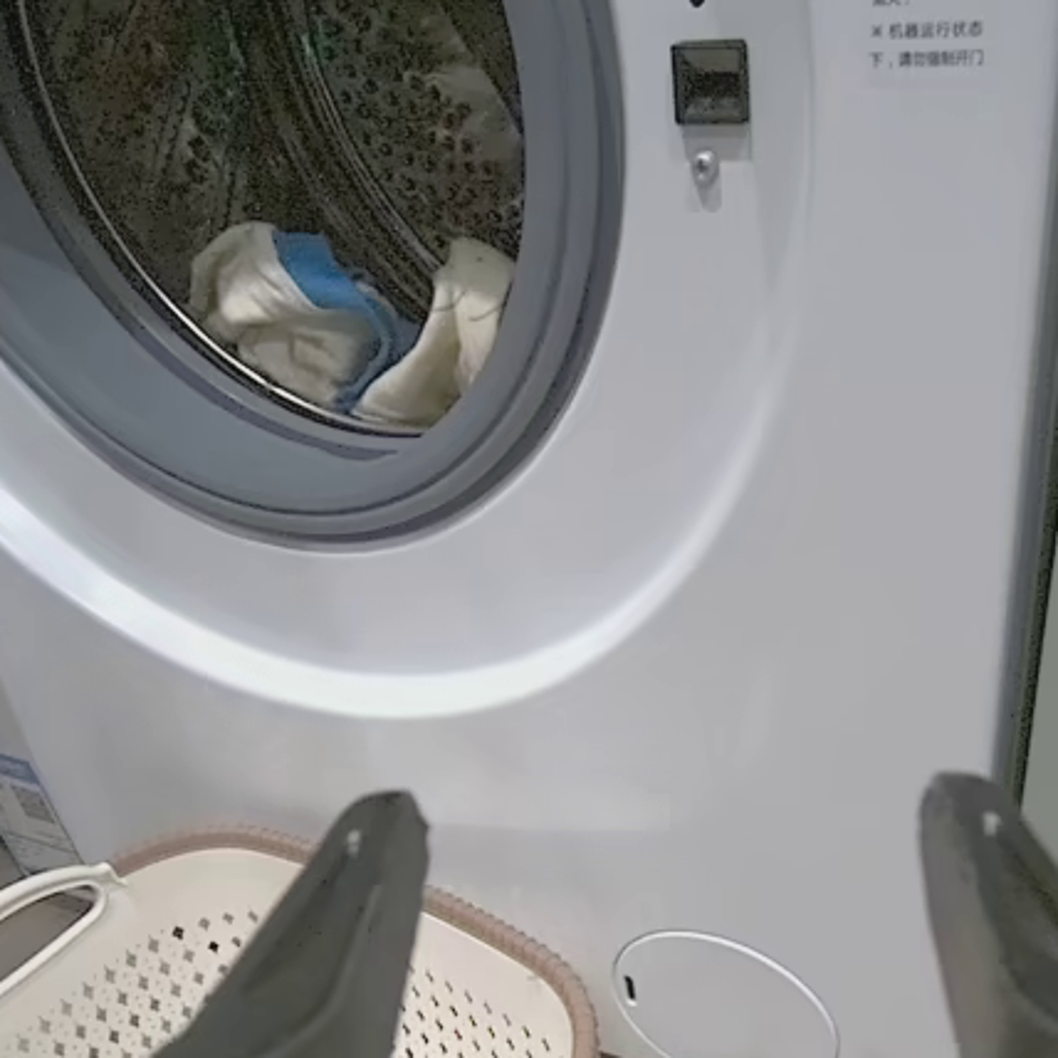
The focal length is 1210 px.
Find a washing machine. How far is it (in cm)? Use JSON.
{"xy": [337, 201], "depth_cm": 51.7}
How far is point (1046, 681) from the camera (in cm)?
38.7
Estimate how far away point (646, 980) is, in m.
0.56
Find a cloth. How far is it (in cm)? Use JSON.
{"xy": [280, 300], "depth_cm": 53.3}
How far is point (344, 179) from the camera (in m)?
0.51
